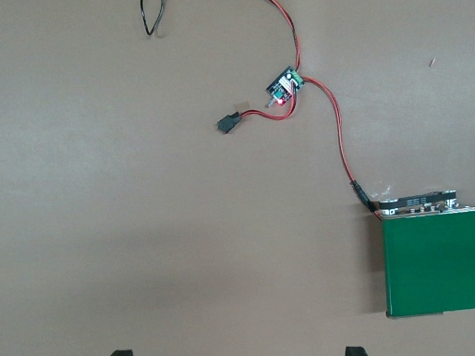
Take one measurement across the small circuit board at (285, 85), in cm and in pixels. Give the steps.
Actual span ≈ 6.3 cm
Edges: (267, 104), (297, 74)
Apparent span = √((297 − 267)² + (104 − 74)²) = 42 px
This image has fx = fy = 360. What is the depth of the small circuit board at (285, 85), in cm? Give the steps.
Distance = focal length × actual span / apparent span = 360 × 6.3 / 42 = 54.0 cm
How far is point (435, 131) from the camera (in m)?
0.556
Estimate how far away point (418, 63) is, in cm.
54.0
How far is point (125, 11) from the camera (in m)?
0.536
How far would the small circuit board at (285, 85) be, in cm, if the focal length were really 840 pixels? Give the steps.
Distance = focal length × actual span / apparent span = 840 × 6.3 / 42 = 126.0 cm
